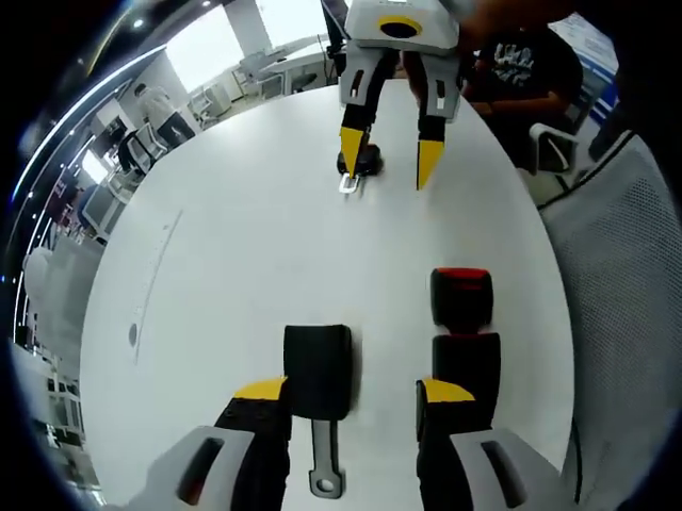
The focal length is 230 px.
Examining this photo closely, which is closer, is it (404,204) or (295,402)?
(295,402)

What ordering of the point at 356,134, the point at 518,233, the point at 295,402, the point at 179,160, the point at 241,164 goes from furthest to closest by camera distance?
the point at 179,160
the point at 241,164
the point at 518,233
the point at 356,134
the point at 295,402

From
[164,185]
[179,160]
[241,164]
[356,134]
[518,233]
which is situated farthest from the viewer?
[179,160]

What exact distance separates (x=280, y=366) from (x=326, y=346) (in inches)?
2.33

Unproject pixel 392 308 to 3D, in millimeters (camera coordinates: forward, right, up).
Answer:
(185, 35, -30)

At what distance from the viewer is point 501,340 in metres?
0.154

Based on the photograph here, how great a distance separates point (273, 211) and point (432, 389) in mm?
249

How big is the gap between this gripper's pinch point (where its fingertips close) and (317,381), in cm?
4.3

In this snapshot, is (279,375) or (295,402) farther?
(279,375)

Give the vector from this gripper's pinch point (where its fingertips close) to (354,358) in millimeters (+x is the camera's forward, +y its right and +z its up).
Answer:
(57, 0, -11)

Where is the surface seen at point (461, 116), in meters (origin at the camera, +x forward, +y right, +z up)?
(0.296, 0.198, 0.277)

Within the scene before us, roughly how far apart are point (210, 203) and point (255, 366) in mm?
264

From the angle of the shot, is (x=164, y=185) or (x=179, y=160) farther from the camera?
(x=179, y=160)

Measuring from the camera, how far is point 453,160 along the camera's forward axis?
247 mm

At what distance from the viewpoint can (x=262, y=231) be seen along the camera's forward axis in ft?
0.808

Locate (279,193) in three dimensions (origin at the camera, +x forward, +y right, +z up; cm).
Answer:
(27.0, -9.1, 10.2)

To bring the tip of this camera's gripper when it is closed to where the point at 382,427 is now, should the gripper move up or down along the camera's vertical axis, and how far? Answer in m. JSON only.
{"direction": "down", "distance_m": 0.063}

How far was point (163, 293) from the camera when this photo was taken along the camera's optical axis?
9.53 inches

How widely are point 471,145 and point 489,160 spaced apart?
0.126ft

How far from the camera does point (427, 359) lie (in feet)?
0.531

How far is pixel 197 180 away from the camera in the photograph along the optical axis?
348mm

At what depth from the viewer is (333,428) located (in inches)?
5.90

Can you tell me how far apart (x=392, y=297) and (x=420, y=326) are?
0.112 feet

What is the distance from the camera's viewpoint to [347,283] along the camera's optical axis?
201mm

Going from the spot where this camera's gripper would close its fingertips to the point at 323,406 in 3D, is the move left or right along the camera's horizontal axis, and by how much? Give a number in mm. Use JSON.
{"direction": "left", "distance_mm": 23}

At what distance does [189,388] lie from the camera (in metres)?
0.180

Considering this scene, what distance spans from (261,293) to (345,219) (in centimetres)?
11.4
